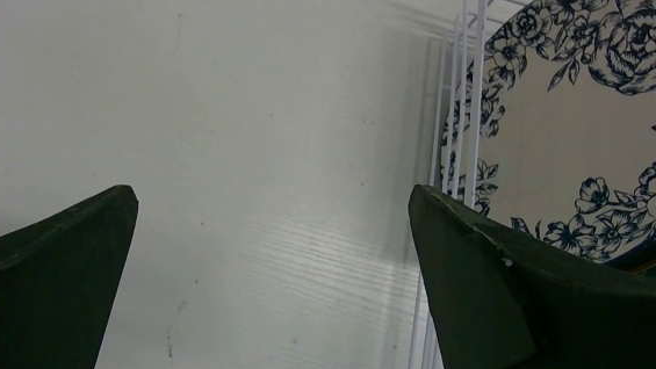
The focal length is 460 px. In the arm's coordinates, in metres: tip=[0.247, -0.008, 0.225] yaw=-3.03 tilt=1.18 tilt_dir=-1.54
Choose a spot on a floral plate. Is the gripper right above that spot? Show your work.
Floral plate: pixel (567, 167)
Where the gripper would land: (227, 244)
Error right in the picture ~ 0.215 m
Error up in the picture ~ 0.042 m
Picture right, in the arm's axes = (cos(yaw), sin(yaw)) = (cos(-3.03), sin(-3.03)) = (-0.994, -0.111)
Picture up, in the arm's axes = (-sin(yaw), cos(yaw)) = (0.111, -0.994)
Move = error right * picture right + error up * picture up = 0.215 * (-0.994, -0.111) + 0.042 * (0.111, -0.994) = (-0.209, -0.066) m
Goal = tip + move = (0.247, -0.008) + (-0.209, -0.066) = (0.038, -0.074) m
Distance to move = sqrt((-0.209)**2 + (-0.066)**2) = 0.219 m
Lined up (within 0.02 m)? 0.219 >= 0.02, so no
